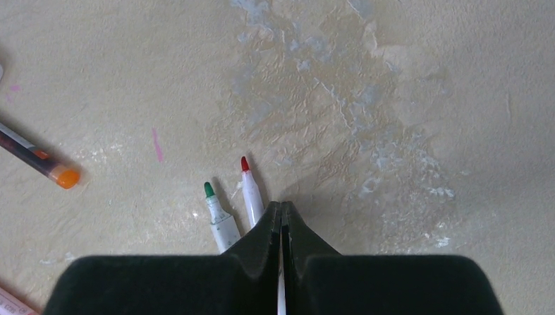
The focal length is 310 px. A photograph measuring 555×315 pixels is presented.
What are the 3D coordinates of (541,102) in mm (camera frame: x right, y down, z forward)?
(113, -24, 127)

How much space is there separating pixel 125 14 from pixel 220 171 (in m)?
0.090

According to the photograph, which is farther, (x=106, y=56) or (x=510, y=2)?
(x=106, y=56)

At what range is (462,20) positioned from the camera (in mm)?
128

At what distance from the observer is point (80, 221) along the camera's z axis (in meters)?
0.174

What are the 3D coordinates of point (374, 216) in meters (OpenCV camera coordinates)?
(0.047, 0.028, 0.146)

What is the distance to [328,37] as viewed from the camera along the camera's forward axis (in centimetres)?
13.8

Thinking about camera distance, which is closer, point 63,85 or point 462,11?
point 462,11

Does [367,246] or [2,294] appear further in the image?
[2,294]

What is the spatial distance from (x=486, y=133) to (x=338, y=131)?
6.5 cm

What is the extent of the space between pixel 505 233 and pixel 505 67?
7.4 centimetres

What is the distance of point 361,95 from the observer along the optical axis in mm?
139

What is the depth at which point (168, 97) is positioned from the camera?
0.155m

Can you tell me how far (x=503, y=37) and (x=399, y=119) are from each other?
0.054m

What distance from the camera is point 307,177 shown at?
148 millimetres

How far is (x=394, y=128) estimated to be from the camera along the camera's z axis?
139 millimetres

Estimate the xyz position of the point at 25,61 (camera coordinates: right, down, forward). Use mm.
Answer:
(-135, -51, 166)

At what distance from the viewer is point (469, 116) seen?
13.3cm

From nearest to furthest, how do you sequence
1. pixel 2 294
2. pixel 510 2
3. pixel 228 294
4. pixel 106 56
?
1. pixel 228 294
2. pixel 510 2
3. pixel 106 56
4. pixel 2 294

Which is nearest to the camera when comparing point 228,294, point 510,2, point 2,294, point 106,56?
point 228,294

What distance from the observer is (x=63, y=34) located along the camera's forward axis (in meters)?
0.160

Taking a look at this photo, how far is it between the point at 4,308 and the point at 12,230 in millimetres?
46

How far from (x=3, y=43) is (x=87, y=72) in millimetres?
51
